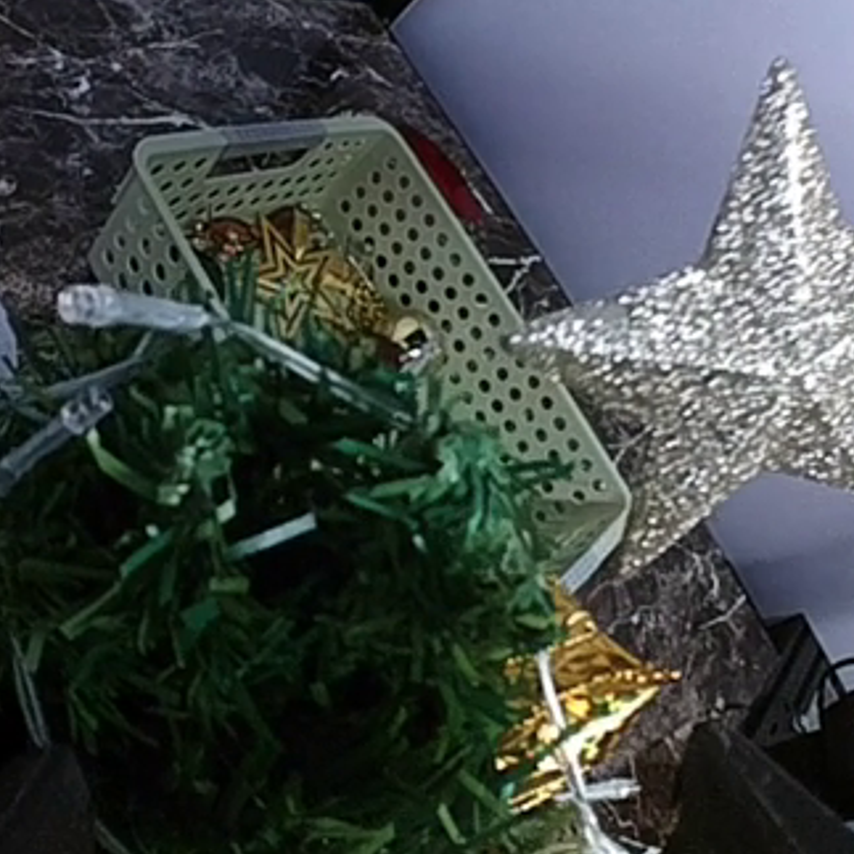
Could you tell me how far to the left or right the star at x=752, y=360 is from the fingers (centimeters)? right 6.6
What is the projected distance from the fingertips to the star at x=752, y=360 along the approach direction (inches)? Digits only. 2.9
